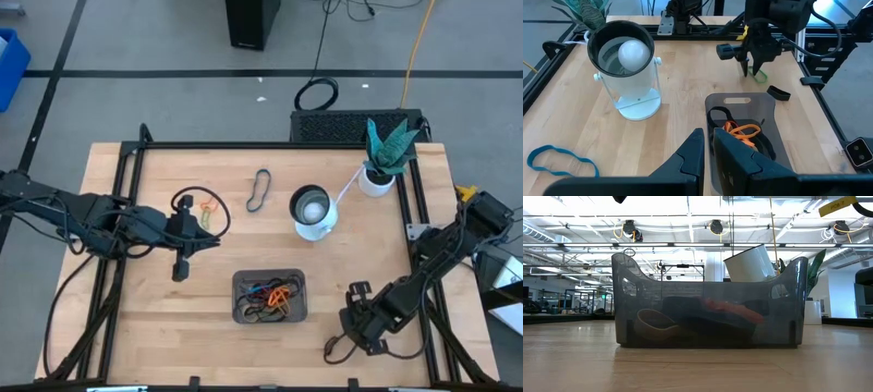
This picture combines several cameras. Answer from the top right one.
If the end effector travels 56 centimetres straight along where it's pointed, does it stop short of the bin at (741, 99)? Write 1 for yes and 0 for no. 0
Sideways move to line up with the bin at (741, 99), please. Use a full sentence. The lateral move that lines the hand up with the bin at (741, 99) is 9.6 centimetres right.
